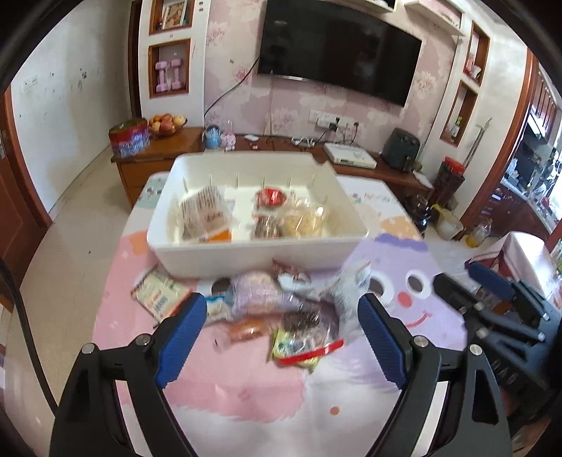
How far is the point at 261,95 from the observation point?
1203 millimetres

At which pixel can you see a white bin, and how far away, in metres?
[253,251], 0.271 metres

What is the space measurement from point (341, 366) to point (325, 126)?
1.52 meters

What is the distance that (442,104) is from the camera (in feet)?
3.67

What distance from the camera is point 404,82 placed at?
104.1 centimetres

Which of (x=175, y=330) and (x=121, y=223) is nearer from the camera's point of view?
(x=175, y=330)

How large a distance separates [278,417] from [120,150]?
1.25 m

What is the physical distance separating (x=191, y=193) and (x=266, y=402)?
41.6 cm

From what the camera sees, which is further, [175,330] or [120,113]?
[120,113]

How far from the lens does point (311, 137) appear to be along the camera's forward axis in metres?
1.46

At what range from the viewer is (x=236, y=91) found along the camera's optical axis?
45.97 inches

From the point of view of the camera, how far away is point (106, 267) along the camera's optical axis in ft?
3.14

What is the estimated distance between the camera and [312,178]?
1.570 ft

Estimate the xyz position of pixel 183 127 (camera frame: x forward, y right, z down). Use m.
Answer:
(1.189, -0.631, -0.733)

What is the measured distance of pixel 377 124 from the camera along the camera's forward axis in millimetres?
1371

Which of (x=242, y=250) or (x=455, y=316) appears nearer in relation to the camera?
(x=242, y=250)

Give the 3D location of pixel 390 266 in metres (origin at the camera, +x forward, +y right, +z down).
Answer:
(0.371, 0.211, 0.054)

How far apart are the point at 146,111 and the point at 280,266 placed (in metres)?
1.46
